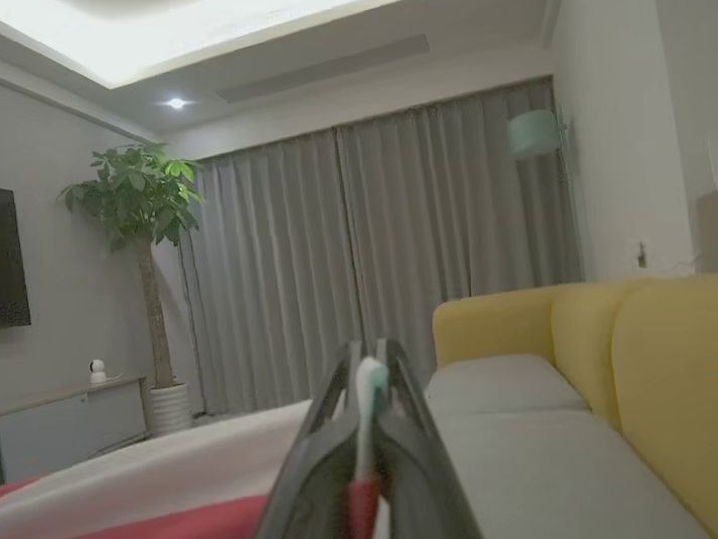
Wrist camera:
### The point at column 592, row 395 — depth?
The camera is 147.5 centimeters from the point at column 592, row 395.

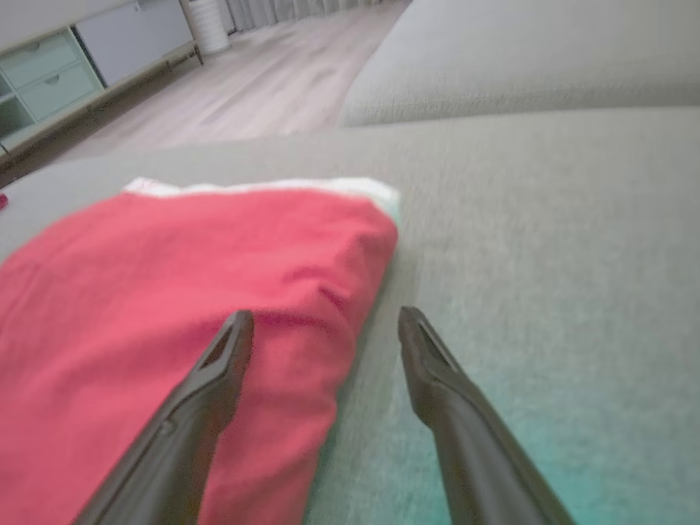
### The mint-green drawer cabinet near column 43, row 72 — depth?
The camera is 161.9 centimeters from the mint-green drawer cabinet near column 43, row 72.

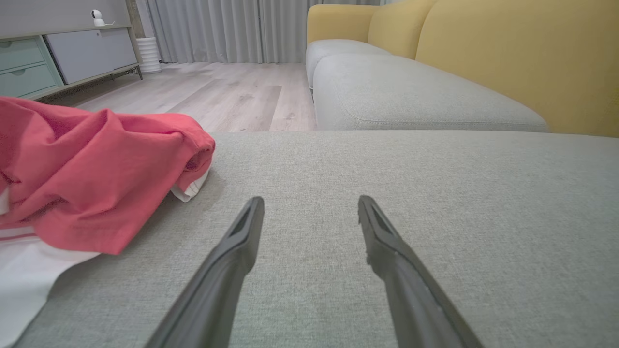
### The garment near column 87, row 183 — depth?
The camera is 15.1 centimeters from the garment near column 87, row 183.

